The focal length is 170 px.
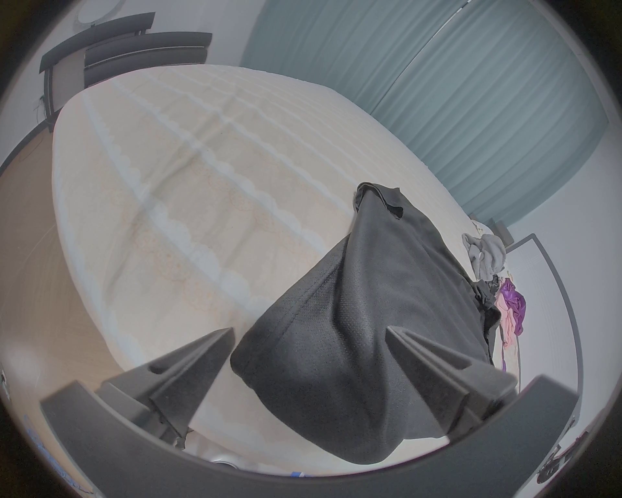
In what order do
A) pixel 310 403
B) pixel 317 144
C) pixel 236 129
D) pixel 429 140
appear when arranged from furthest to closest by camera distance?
pixel 429 140
pixel 317 144
pixel 236 129
pixel 310 403

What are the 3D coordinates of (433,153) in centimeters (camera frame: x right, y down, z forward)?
(104.3, -80.8, 110.3)

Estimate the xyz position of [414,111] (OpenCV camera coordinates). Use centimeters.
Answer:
(83.4, -110.7, 97.5)

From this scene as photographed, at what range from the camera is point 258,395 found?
0.076 m

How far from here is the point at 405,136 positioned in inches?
44.98

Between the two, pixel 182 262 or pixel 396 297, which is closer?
pixel 182 262

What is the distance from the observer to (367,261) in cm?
15.9

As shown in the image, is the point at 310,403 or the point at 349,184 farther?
the point at 349,184

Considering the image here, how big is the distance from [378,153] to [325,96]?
0.480 metres

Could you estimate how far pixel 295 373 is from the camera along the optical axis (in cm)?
8.6

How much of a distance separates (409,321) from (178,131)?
335mm

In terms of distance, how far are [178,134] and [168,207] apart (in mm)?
113

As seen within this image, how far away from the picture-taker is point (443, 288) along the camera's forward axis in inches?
8.73

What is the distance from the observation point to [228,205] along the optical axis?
0.130 meters

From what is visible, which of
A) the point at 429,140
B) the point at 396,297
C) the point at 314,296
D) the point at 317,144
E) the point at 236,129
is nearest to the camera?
the point at 314,296

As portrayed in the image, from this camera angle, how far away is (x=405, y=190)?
1.170 ft

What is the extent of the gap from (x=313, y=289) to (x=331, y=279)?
0.022 metres

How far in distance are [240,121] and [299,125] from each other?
11.9 centimetres

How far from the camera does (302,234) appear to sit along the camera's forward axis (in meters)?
0.150

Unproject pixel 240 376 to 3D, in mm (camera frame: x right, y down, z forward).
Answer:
(-41, 75, 78)

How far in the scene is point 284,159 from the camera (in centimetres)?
19.6

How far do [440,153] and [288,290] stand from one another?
5.534 feet

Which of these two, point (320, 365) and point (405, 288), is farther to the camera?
point (405, 288)
